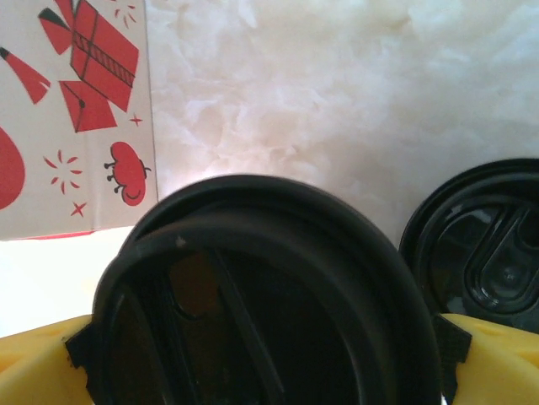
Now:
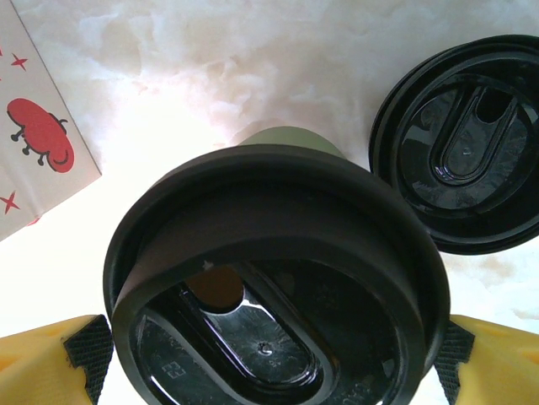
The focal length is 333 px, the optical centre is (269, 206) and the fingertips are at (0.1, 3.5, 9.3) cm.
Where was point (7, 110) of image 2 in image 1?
[111, 146]
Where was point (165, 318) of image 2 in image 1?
[140, 304]
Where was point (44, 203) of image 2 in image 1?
[103, 222]
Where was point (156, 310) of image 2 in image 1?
[135, 294]
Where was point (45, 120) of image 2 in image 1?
[134, 163]
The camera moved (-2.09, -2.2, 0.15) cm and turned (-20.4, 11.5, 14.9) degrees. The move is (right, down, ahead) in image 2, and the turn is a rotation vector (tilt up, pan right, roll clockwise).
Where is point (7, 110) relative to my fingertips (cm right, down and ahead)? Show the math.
In image 1: (111, 146)
Lens distortion: small
Corrected for the turn = (111, 146) rotated by (20.4, -11.5, -14.9) degrees = (-40, 59)
Shift in y = 59 - 110 = -51 px
Pixels from centre = 59 - 206 = -147 px
Depth = (focal length · move down - pixels from centre · move ahead) / shift = (333 · (-2.2) - (-147) · 0.15) / (-51) = (-732.6 - (-22.05)) / (-51) = -710.55 / (-51) = 13.9 cm
Right of the camera ≈ -11.1 cm
Down from the camera ≈ -4.1 cm
Offset = (right, down, depth) - fingertips = (-11.1, -4.1, 13.9) - (0.1, 3.5, 9.3) = (-11.2, -7.6, 4.6) cm
Would the fingertips close on that exact spot? no
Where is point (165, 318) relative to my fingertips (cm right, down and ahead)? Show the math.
In image 1: (140, 304)
Lens distortion: small
Corrected for the turn = (140, 304) rotated by (20.4, -11.5, -14.9) degrees = (83, 227)
Shift in y = 227 - 318 = -91 px
Pixels from centre = 227 - 206 = 21 px
Depth = (focal length · move down - pixels from centre · move ahead) / shift = (333 · (-2.2) - 21 · 0.15) / (-91) = (-732.6 - 3.15) / (-91) = -735.75 / (-91) = 8.1 cm
Right of the camera = (x - centre x) · depth / focal length = (165 - 269) · 8.1 / 333 = -2.5 cm
Down from the camera = (y - centre y) · depth / focal length = (318 - 206) · 8.1 / 333 = 2.7 cm
Offset = (right, down, depth) - fingertips = (-2.5, 2.7, 8.1) - (0.1, 3.5, 9.3) = (-2.6, -0.8, -1.2) cm
Would the fingertips close on that exact spot? maybe
